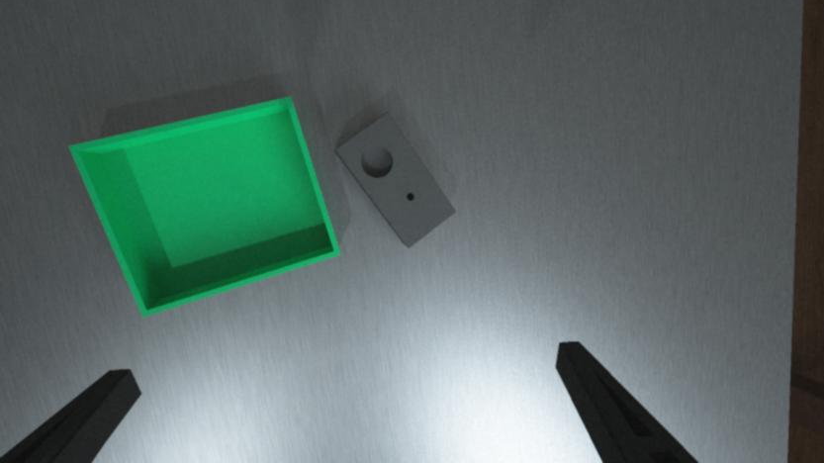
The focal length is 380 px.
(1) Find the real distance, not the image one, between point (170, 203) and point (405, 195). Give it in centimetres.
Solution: 12
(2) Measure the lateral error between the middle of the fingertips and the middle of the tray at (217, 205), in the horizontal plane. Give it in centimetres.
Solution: 6
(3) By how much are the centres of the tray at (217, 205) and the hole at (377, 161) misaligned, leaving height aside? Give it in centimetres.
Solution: 8
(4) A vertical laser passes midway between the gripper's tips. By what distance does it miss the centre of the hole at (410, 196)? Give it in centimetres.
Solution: 6
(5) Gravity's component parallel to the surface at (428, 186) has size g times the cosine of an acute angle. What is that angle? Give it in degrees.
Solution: 90
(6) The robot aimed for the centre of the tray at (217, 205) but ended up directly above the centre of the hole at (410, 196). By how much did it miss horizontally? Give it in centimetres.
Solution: 9
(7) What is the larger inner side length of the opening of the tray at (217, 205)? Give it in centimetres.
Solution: 9
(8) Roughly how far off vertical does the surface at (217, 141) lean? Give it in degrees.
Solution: 90
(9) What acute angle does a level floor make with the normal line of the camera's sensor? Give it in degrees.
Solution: 74
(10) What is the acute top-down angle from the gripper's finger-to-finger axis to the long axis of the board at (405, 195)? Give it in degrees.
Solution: 57
